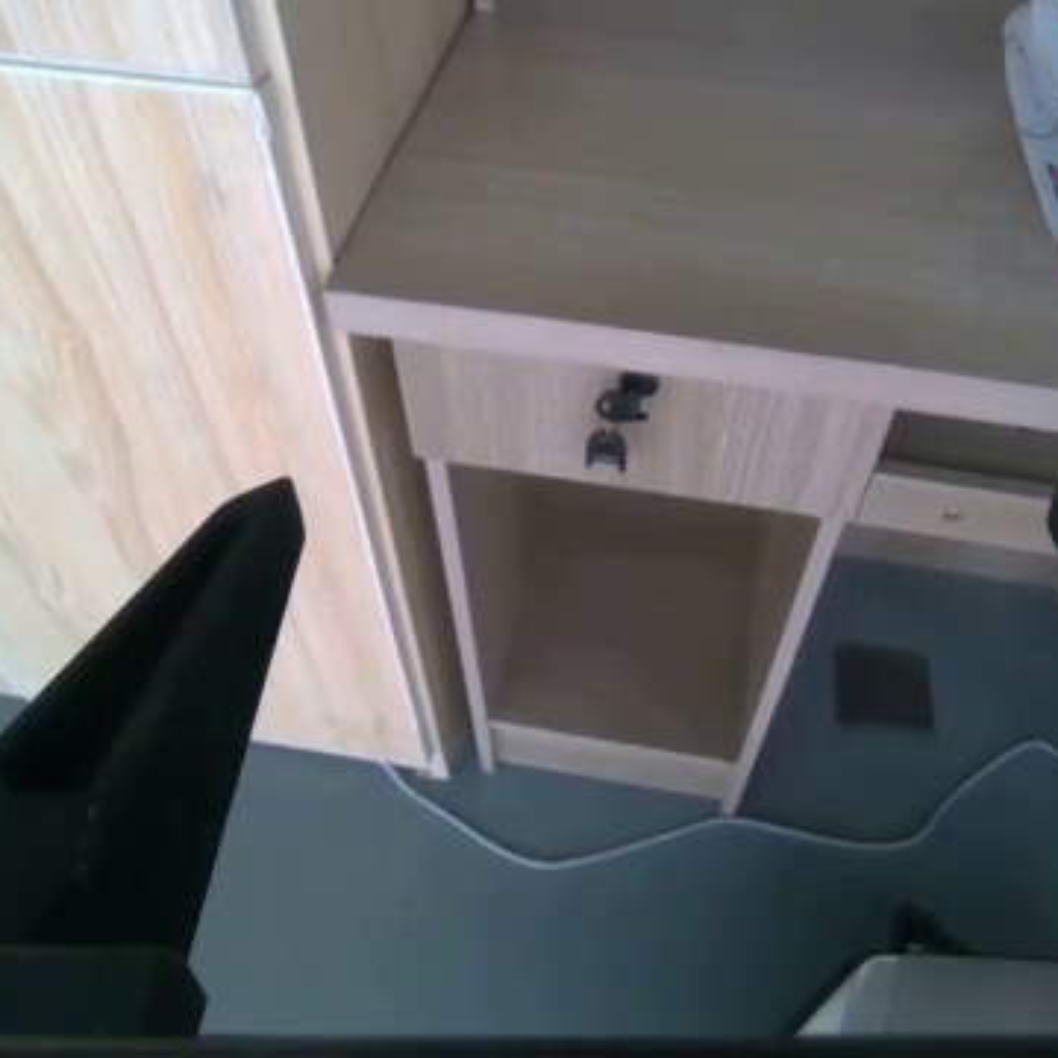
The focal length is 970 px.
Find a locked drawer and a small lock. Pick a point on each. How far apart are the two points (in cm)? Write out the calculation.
Locked drawer: pixel (689, 439), depth ≈ 60.0 cm
Small lock: pixel (603, 454), depth ≈ 59.2 cm
Offset across the image ≈ 5.4 cm
Depth offset = 60.0 − 59.2 = 0.8 cm
Straight-line distance = √(offset across the image² + depth offset²) = √(5.4² + 0.8²) = 5.5 cm
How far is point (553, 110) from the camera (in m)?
0.654
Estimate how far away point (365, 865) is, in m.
1.073
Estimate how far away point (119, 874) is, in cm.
8.5
